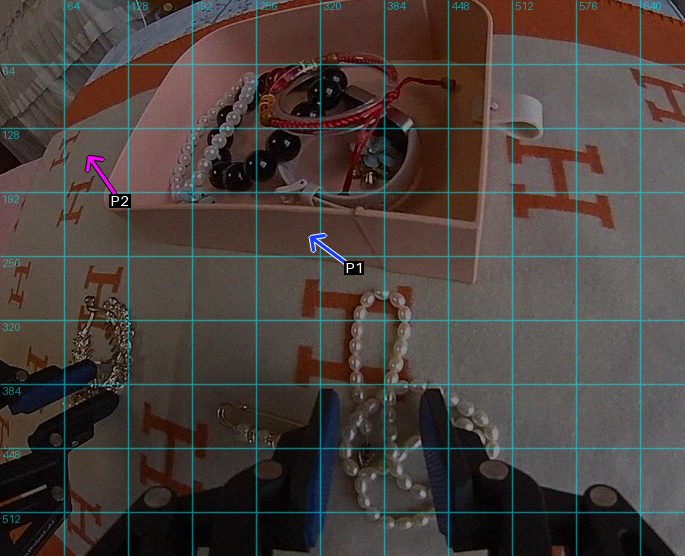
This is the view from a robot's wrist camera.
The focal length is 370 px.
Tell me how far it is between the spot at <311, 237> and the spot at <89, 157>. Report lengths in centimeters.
28.0
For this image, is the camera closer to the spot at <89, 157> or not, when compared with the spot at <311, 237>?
no
